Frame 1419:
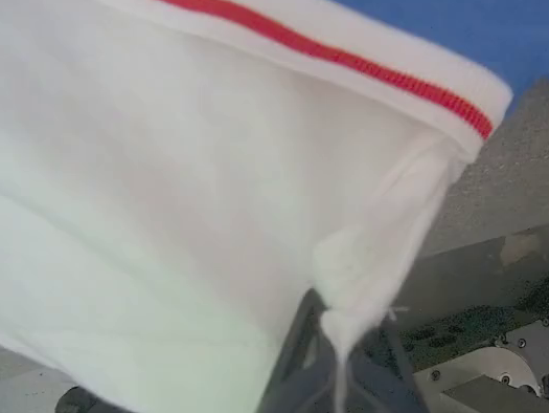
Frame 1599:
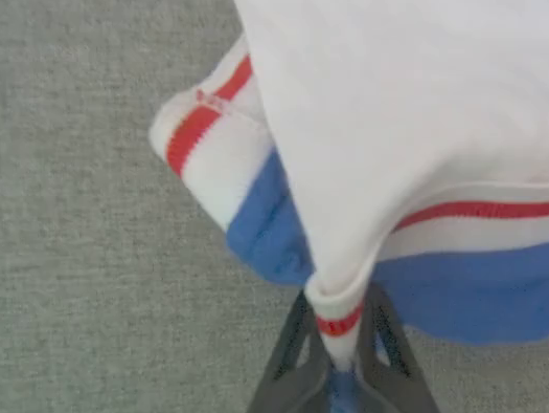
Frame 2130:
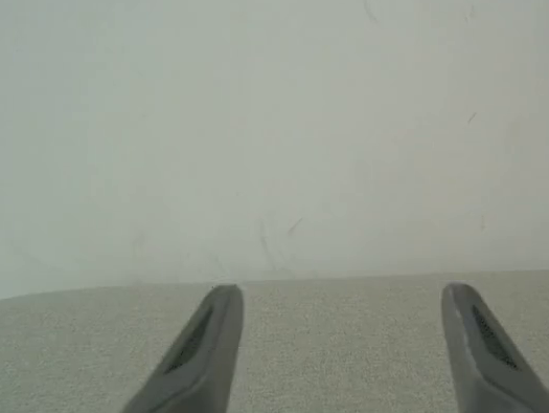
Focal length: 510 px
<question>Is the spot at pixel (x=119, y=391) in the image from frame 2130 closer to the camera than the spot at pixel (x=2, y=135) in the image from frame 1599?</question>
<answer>No</answer>
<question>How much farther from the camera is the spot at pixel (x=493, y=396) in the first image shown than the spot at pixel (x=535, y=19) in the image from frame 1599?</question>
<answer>196 millimetres</answer>
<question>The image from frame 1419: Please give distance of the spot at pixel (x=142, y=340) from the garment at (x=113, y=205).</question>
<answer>33 millimetres</answer>
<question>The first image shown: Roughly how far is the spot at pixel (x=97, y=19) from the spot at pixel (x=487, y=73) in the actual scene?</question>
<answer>91 millimetres</answer>
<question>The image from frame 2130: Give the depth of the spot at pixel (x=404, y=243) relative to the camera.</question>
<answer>615 millimetres</answer>
